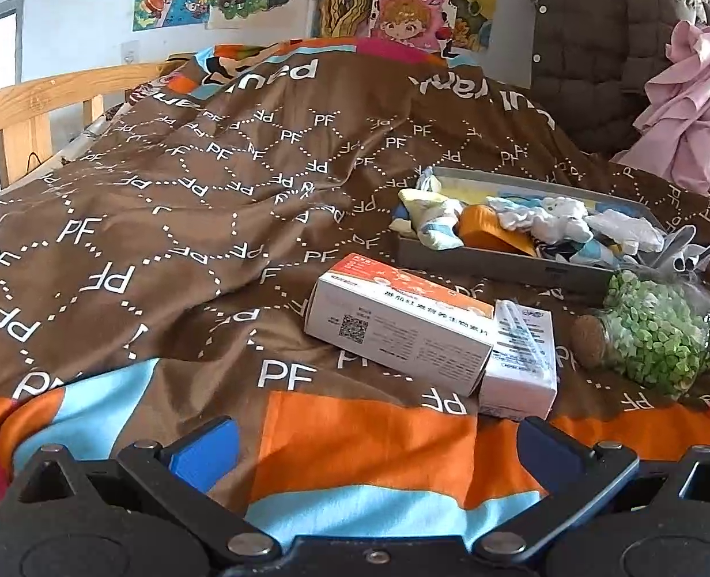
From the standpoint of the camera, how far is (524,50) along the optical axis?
1137 millimetres

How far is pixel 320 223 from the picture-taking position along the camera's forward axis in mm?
486

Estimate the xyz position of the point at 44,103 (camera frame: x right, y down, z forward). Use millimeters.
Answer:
(-467, -284, 476)

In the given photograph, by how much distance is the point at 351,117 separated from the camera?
704mm

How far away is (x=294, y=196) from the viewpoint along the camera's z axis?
0.512 metres

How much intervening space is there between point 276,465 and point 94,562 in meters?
0.167

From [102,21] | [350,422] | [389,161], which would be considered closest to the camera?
[350,422]

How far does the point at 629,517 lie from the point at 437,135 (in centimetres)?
73.6

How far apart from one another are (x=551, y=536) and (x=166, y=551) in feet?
0.203

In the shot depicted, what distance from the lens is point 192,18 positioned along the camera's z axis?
1.045 meters

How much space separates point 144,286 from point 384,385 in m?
0.175

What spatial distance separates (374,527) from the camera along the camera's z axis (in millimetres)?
168

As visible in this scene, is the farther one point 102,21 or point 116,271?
point 102,21

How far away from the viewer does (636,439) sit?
0.824ft

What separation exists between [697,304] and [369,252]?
35.5 cm

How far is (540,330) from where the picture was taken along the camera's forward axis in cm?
33.0

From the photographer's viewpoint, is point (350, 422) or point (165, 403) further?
point (350, 422)

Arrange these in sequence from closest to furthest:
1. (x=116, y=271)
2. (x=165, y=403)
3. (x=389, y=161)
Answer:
1. (x=165, y=403)
2. (x=116, y=271)
3. (x=389, y=161)

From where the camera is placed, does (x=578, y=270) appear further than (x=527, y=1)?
No

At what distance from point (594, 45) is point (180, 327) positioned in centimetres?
102.2

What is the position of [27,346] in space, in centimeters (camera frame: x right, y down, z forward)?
(-19.3, 3.0, 19.8)

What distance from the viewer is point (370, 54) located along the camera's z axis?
80.8 centimetres

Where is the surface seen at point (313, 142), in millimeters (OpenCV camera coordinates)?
(-67, -231, 654)
